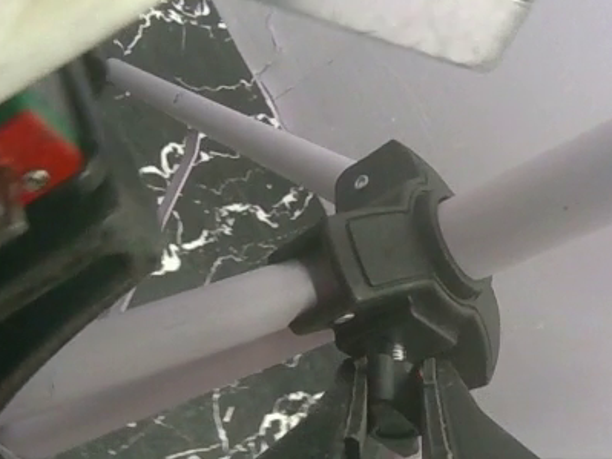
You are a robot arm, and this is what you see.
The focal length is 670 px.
Between point [543, 280] and point [583, 161], the nearer to the camera turns out to be point [583, 161].
Between point [34, 238] and point [522, 145], the nearer to the camera turns out to be point [34, 238].
Between point [503, 389] and point [332, 241], the nearer to the camera turns out to be point [332, 241].
